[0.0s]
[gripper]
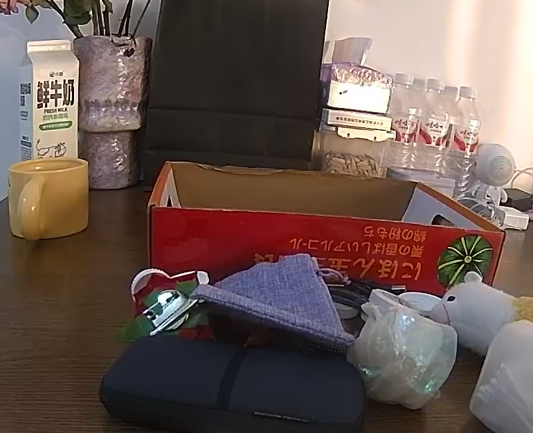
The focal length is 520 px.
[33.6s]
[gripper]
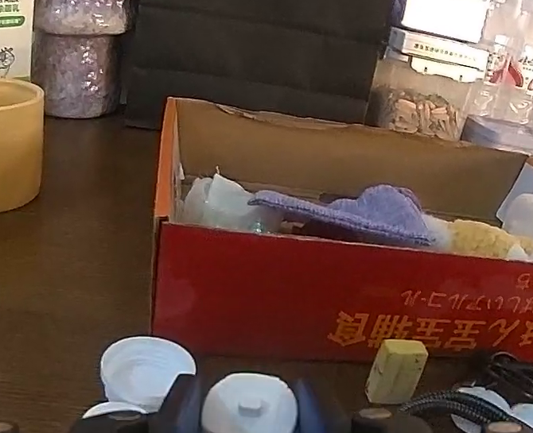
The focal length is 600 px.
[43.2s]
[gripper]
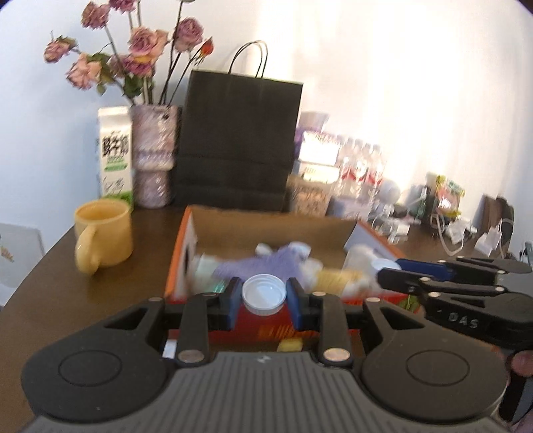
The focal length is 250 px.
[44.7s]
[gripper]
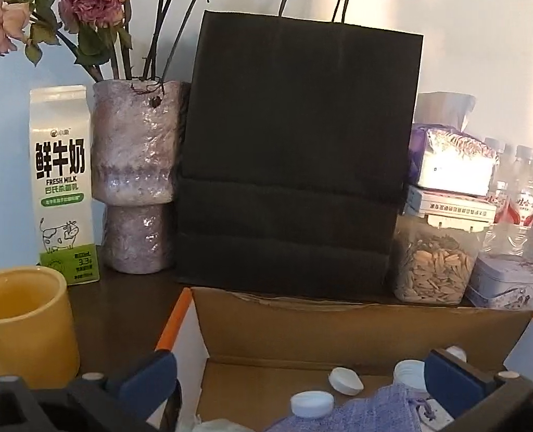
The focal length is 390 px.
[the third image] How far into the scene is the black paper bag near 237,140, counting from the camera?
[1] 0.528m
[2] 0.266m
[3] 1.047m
1
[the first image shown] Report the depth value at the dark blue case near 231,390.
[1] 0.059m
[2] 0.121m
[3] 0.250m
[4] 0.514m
3
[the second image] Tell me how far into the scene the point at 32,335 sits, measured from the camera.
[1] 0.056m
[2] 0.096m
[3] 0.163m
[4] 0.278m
4
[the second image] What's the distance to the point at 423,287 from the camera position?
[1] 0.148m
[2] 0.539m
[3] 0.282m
3
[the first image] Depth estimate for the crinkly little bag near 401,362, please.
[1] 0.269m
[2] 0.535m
1
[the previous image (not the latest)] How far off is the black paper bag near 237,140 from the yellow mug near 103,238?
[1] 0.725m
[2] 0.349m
2
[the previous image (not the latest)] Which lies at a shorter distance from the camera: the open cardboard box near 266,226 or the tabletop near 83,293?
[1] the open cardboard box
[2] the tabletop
2
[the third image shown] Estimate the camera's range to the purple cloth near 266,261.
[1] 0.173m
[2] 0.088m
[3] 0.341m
3
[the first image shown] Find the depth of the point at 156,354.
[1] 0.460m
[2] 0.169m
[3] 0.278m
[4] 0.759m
3
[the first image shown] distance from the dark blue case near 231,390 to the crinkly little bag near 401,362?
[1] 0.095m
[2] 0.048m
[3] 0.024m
1
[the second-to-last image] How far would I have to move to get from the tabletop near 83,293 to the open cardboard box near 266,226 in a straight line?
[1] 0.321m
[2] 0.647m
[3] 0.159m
1
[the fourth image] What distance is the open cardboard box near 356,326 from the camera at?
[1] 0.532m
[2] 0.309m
2
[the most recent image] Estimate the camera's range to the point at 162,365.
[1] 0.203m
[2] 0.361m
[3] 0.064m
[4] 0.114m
4
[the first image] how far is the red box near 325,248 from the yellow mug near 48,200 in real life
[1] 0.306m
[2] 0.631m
1
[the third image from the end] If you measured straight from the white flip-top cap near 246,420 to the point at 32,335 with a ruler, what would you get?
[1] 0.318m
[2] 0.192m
2
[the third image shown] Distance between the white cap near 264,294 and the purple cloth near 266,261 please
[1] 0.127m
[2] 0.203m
2
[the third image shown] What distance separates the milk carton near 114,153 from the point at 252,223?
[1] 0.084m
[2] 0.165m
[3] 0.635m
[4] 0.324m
4
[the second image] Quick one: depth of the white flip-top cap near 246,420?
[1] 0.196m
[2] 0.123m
2
